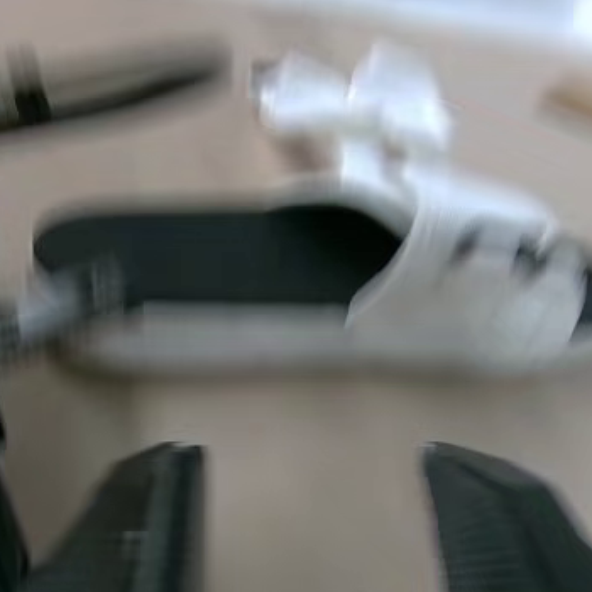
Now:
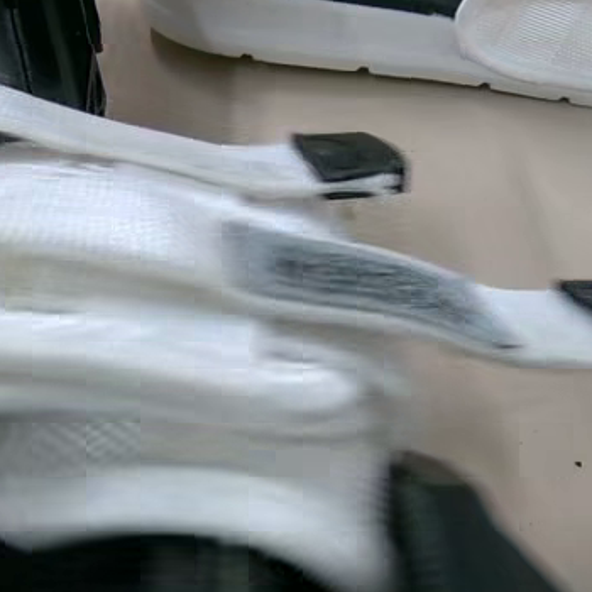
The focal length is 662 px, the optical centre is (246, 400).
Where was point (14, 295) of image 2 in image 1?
out of view
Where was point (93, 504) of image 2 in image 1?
out of view
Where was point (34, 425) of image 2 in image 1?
out of view
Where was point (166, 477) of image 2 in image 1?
out of view
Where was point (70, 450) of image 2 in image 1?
out of view
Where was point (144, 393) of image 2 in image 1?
out of view
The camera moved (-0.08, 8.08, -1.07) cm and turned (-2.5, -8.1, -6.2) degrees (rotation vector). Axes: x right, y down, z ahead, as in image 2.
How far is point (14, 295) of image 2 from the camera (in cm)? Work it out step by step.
Same point in image 1: out of view, so can't triangulate
Depth ≈ 6.9 cm
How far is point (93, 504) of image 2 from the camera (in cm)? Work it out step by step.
Same point in image 1: out of view, so can't triangulate
Depth ≈ 6.4 cm
